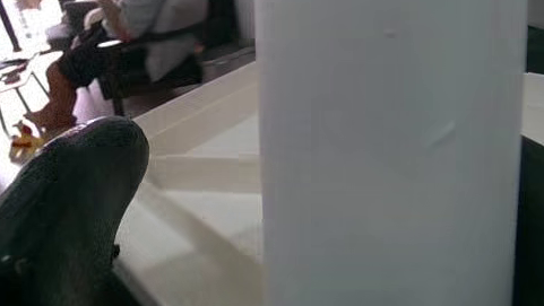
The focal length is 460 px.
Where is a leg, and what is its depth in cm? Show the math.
Position in the image: (397, 104)
Edge pixels: (259, 92), (521, 92)
Size in pixels = 521 - 259 = 262 px
True size ≈ 3.5 cm
Distance from the camera = focal length · true size / size in pixels = 460 · 3.5 / 262 = 6.1 cm
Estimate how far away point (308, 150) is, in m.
0.060
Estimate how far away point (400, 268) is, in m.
0.059
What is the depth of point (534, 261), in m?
0.062
